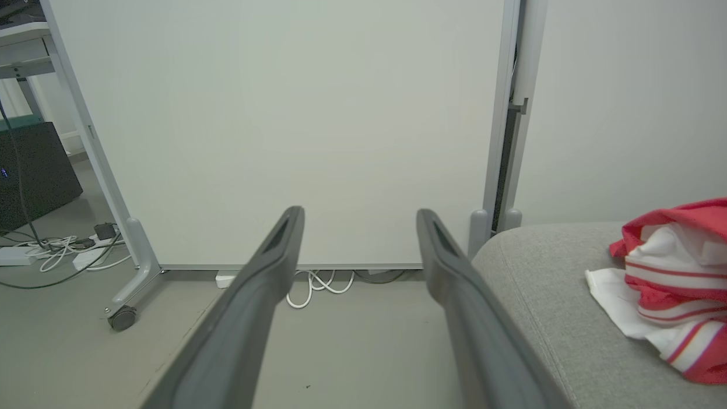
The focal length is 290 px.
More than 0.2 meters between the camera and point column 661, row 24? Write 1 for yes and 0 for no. 1
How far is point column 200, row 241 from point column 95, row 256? Approximately 0.597 meters
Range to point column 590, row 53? Approximately 0.529 meters
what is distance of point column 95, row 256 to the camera Approximately 1.039 meters
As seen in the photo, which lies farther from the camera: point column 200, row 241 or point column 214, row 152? Point column 200, row 241
